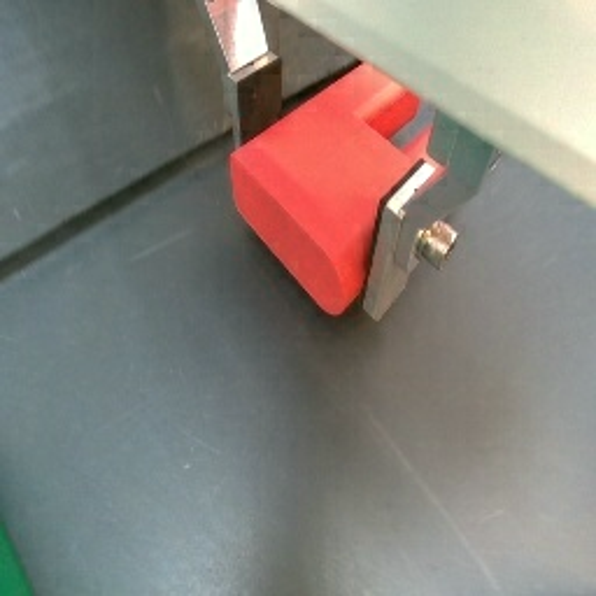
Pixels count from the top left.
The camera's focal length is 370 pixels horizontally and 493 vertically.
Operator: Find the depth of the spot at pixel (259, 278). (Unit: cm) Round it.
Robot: 16 cm
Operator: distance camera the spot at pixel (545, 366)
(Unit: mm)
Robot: 145 mm
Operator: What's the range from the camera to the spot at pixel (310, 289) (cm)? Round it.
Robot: 14 cm
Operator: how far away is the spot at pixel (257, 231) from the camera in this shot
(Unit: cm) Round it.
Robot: 15 cm
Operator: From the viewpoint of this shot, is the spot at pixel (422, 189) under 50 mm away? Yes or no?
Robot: no
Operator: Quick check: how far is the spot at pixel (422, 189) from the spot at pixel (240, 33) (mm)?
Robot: 85 mm
